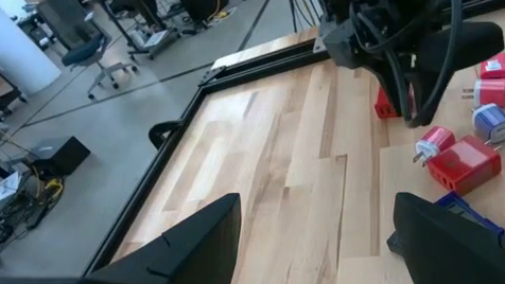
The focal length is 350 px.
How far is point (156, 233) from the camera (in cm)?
52.0
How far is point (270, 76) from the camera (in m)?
0.74
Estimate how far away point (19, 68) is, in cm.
503.7
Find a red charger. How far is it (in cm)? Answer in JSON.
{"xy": [468, 163], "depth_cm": 34.8}
